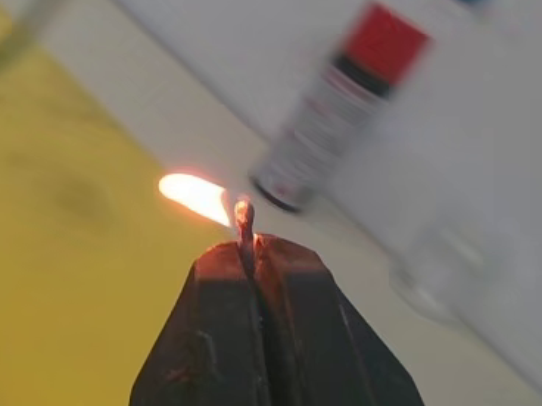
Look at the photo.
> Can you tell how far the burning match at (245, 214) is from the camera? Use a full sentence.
The camera depth at the burning match at (245, 214) is 11.1 cm.
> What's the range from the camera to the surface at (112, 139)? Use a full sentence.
The surface at (112, 139) has a depth from the camera of 43.5 cm.
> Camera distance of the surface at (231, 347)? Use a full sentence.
The camera is separated from the surface at (231, 347) by 6.7 cm.
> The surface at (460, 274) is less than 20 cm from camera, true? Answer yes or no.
No.
